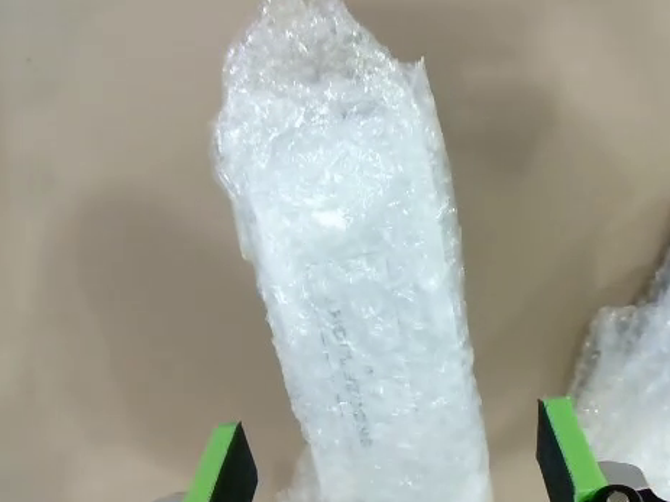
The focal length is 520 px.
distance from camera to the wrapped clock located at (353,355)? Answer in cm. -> 13.6 centimetres
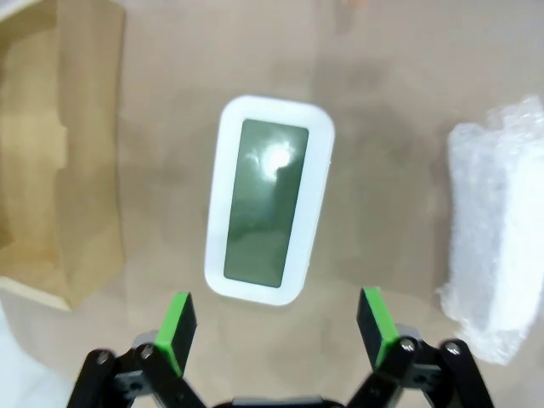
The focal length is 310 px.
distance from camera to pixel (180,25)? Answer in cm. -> 21.0 centimetres
